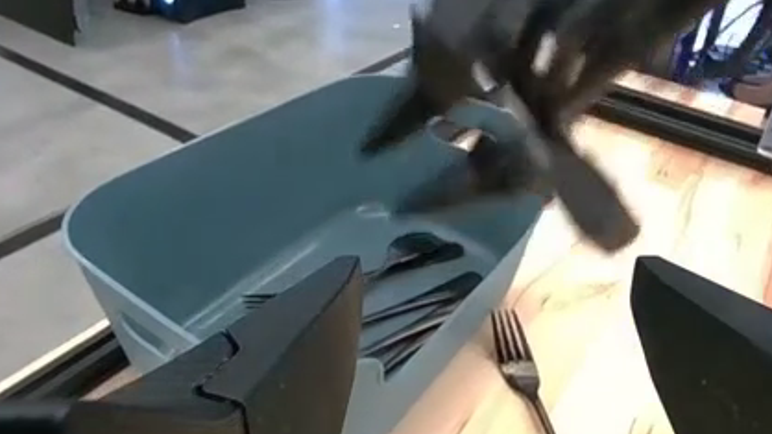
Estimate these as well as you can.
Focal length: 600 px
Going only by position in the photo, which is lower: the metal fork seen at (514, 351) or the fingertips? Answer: The metal fork seen at (514, 351) is lower in the photo.
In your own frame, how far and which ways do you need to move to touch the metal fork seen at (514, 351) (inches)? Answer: Looks like 1.4 inches right, 7.3 inches down and 9.3 inches forward.
